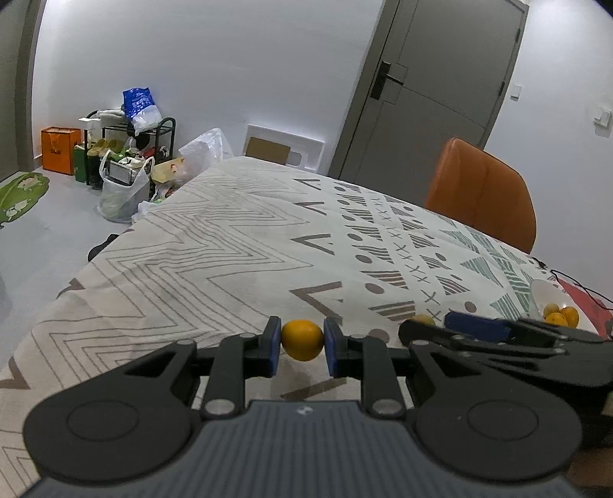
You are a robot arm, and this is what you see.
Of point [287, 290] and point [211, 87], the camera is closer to point [287, 290].
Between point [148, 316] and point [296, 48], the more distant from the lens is point [296, 48].
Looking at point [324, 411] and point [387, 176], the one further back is point [387, 176].
